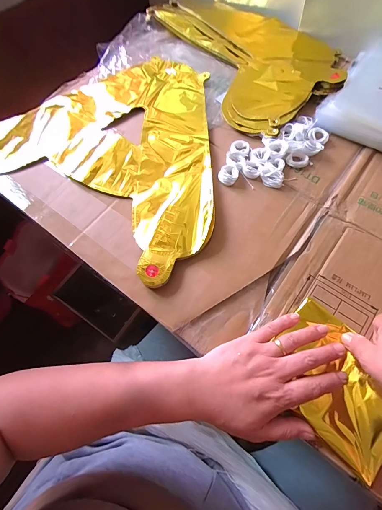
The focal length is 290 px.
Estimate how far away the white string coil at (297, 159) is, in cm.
41.2
